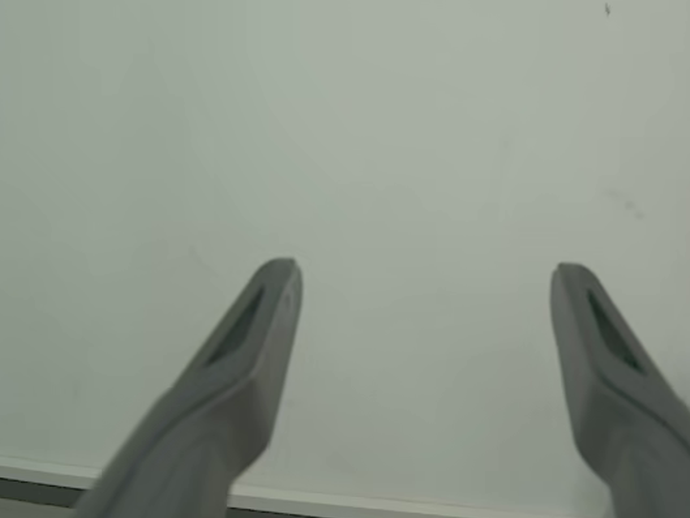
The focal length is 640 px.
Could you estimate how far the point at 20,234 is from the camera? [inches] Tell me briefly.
From the lens, the point at 20,234 is about 30 in away.
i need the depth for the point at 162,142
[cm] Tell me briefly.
The point at 162,142 has a depth from the camera of 65 cm.
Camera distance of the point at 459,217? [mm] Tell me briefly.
In camera coordinates, the point at 459,217 has a depth of 579 mm.
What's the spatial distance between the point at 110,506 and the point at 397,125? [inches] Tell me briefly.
A string stretched from the point at 110,506 to the point at 397,125 would measure 20 in.
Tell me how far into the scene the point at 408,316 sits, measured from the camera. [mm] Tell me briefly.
The point at 408,316 is at a depth of 640 mm.
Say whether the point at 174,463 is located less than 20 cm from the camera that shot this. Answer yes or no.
Yes.
